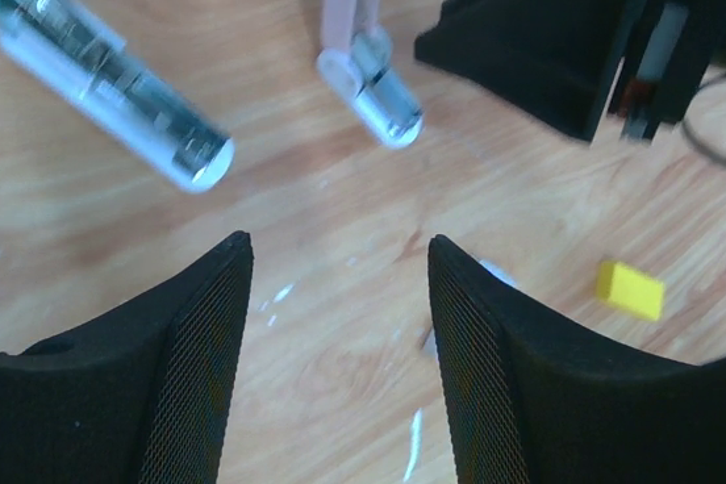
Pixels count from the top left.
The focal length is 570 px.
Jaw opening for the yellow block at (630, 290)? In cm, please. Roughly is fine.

3 cm.

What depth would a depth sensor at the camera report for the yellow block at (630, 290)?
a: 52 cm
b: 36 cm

b

